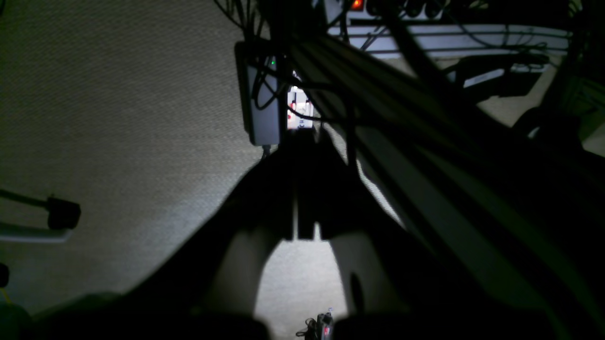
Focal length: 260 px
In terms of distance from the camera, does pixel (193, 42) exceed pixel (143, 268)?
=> no
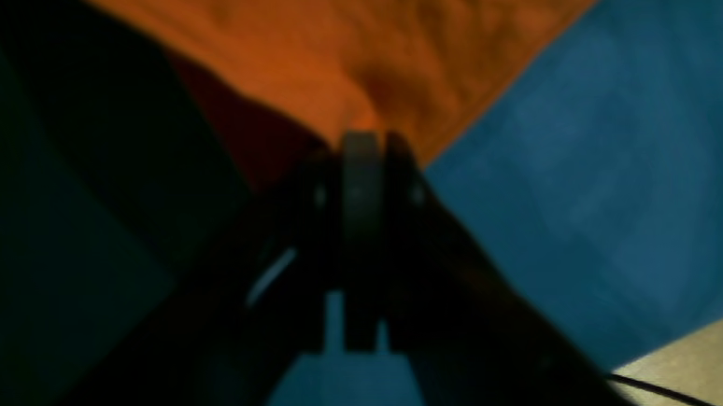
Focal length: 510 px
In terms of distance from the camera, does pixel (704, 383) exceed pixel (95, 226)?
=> yes
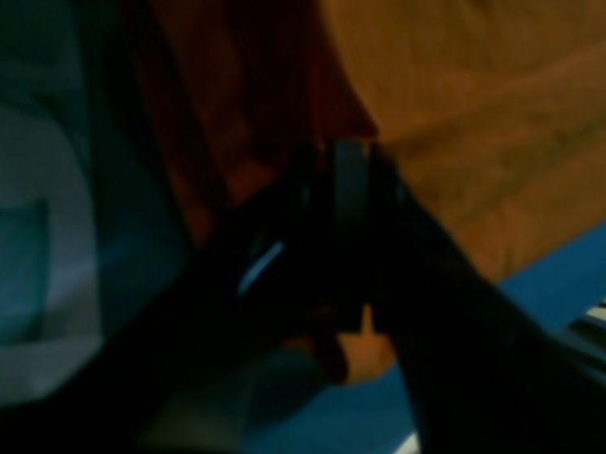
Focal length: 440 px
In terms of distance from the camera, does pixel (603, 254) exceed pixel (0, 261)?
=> yes
